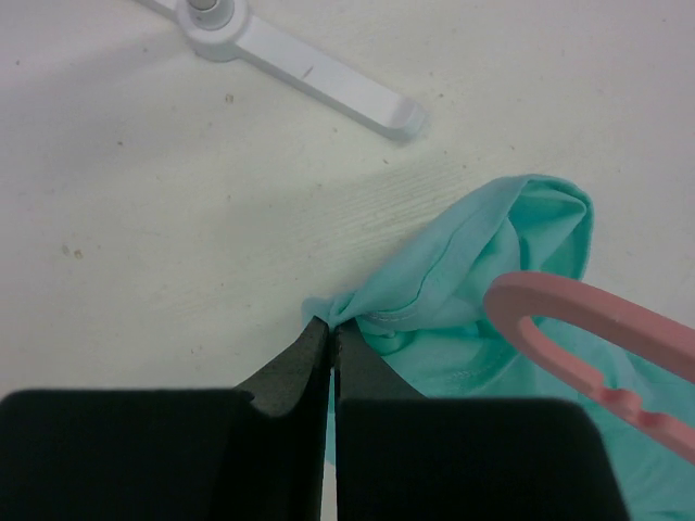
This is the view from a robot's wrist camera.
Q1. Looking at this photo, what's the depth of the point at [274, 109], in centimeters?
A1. It's roughly 35.6cm from the lens.

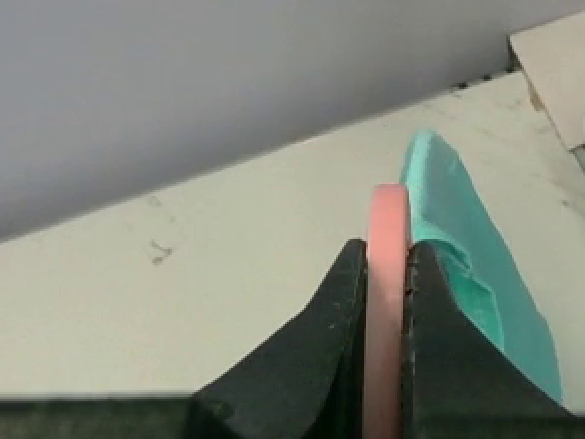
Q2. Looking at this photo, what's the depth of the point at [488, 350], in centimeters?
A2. It's roughly 9.2cm from the lens.

